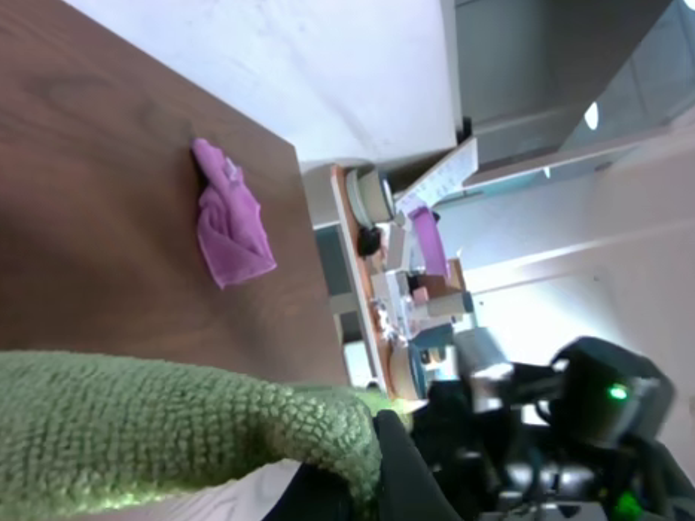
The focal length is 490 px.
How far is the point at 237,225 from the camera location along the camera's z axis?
625 millimetres

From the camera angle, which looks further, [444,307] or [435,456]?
[444,307]

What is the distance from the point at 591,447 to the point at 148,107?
0.554 meters

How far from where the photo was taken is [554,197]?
3.498 m

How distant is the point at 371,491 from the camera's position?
0.220 feet

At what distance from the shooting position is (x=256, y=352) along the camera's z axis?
681mm

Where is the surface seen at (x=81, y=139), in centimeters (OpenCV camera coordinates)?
(-24.1, -11.0, 44.0)

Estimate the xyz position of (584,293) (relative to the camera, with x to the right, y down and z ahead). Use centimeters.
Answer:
(176.1, 25.0, 354.1)

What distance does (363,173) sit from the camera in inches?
60.64

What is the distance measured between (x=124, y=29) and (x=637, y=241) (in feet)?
11.972

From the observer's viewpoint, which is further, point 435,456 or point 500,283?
point 500,283

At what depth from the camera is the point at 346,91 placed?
0.928 m

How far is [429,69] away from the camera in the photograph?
3.082ft

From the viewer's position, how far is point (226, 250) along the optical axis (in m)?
0.605

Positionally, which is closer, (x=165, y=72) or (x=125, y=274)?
(x=125, y=274)

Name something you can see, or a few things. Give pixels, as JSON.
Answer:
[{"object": "cloth", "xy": [103, 426]}]

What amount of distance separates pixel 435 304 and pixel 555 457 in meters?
1.719

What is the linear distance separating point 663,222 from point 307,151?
312.3 cm
